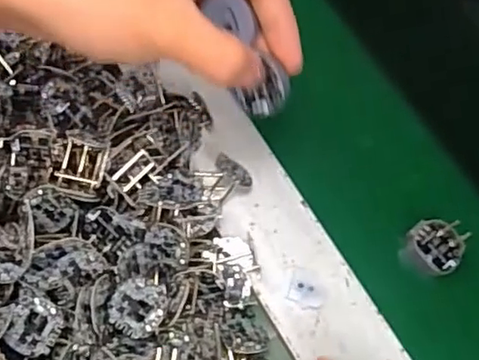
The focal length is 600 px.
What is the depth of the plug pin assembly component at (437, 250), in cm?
33.0
